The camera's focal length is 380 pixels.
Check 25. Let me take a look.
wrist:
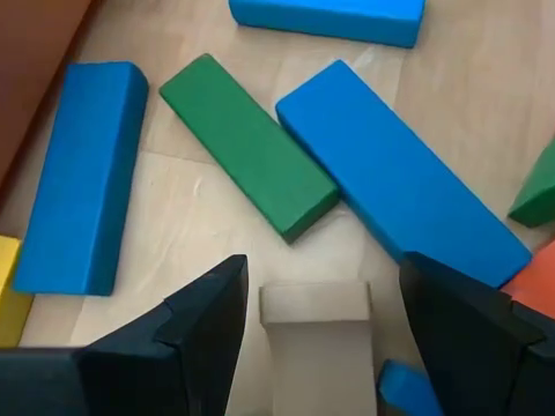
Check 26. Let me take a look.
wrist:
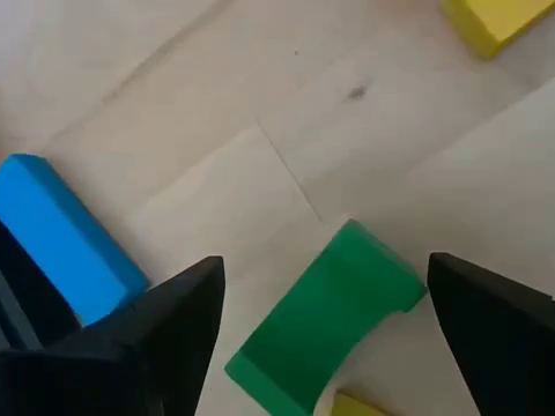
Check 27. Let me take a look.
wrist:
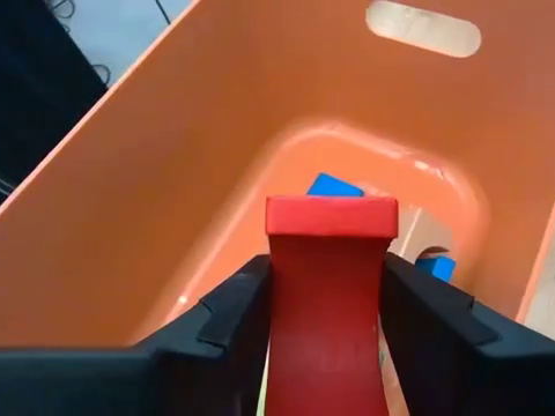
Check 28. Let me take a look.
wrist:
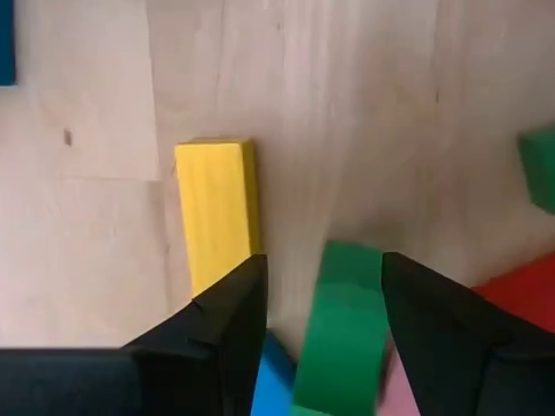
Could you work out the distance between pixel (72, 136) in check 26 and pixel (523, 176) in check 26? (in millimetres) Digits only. 170
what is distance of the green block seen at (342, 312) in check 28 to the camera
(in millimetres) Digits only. 118
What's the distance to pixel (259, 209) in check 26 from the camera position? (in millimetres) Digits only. 139
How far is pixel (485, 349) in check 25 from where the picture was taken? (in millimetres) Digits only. 66
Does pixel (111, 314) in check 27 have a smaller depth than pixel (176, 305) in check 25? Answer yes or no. no
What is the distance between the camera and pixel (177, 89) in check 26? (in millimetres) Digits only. 145
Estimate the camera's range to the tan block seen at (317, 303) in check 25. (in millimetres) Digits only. 105
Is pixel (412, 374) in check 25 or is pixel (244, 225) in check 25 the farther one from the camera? pixel (244, 225) in check 25
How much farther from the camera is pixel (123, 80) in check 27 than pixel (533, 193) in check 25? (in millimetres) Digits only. 65
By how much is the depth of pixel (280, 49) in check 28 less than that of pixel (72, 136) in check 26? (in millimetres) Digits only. 34
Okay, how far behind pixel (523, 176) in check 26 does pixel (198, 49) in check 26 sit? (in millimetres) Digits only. 24
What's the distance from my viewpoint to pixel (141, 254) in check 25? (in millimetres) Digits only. 140
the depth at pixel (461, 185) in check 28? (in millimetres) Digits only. 123
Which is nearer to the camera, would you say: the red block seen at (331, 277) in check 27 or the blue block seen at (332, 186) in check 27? red block
